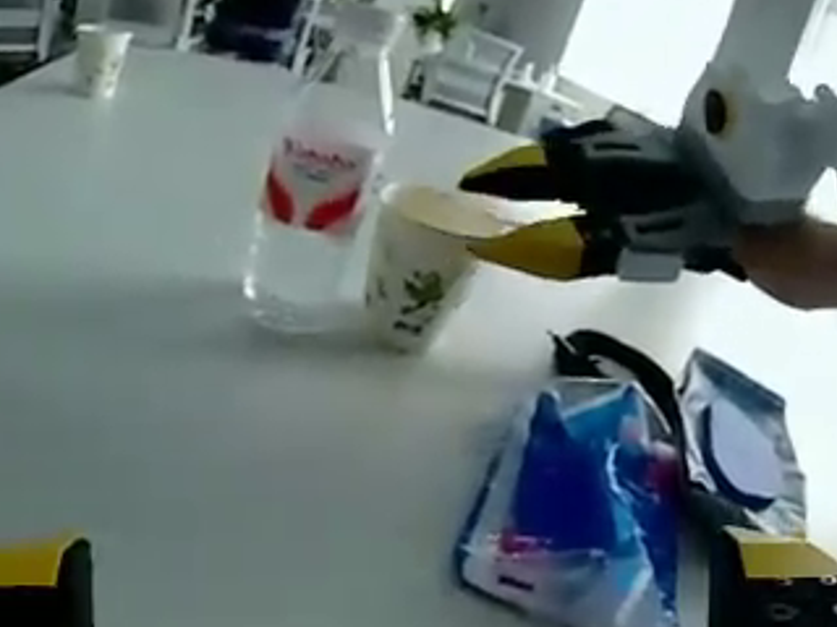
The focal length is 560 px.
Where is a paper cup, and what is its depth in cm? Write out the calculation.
Pixel: (419, 273)
Edge pixels: (375, 238), (467, 294)
Size in pixels = √((467 − 375)² + (294 − 238)²) = 108 px
Physical size ≈ 5.9 cm
Distance from the camera = focal length × physical size / size in pixels = 560 × 5.9 / 108 = 30.6 cm
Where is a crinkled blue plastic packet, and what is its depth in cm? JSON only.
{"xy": [571, 534], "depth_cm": 20.7}
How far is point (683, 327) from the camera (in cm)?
51.0
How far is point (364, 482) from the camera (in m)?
0.23
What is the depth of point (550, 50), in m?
4.24
